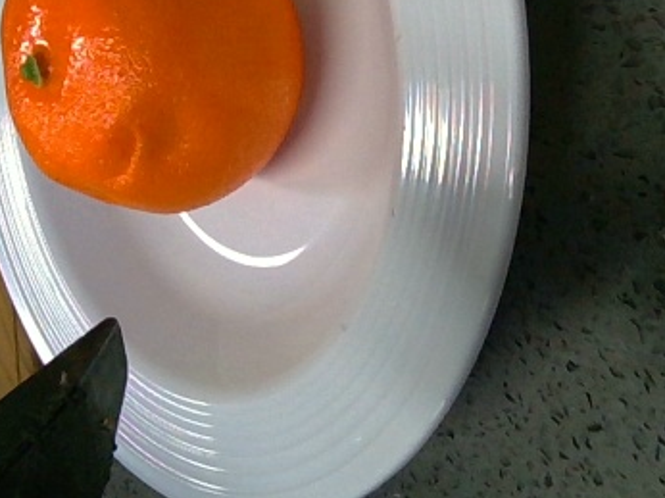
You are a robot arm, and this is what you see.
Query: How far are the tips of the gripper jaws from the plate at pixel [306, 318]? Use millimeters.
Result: about 90 millimeters
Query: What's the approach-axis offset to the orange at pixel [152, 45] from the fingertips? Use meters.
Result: about 0.070 meters
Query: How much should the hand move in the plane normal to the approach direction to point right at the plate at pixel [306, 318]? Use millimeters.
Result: 21 millimeters to the left / 55 millimeters down
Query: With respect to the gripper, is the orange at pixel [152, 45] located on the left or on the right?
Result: left
